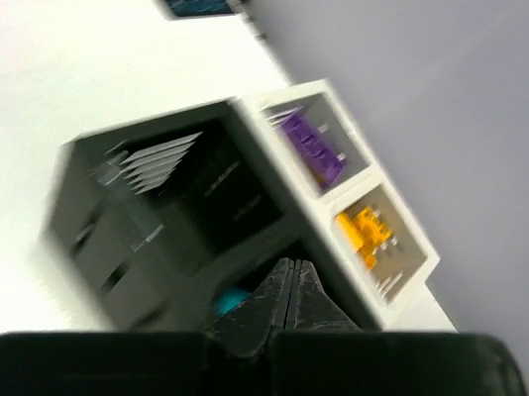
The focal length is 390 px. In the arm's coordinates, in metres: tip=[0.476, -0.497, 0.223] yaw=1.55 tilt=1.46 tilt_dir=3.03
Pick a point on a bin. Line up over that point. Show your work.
Bin: at (148, 222)
Where the gripper would land: (141, 357)
Gap right in the picture ≈ -0.043 m
Gap up in the picture ≈ 0.037 m
Picture right, in the arm's axes = (cos(yaw), sin(yaw)) = (cos(1.55), sin(1.55)) = (0.021, 1.000)
Picture up, in the arm's axes = (-sin(yaw), cos(yaw)) = (-1.000, 0.021)
Move = gap right * picture right + gap up * picture up = -0.043 * (0.021, 1.000) + 0.037 * (-1.000, 0.021) = (-0.038, -0.042) m
Target = tip + move = (0.476, -0.497) + (-0.038, -0.042) = (0.438, -0.539) m
Distance to move = sqrt((-0.038)^2 + (-0.042)^2) = 0.057 m
Lined up to begin with (within 0.02 m)? 0.057 >= 0.02, so no
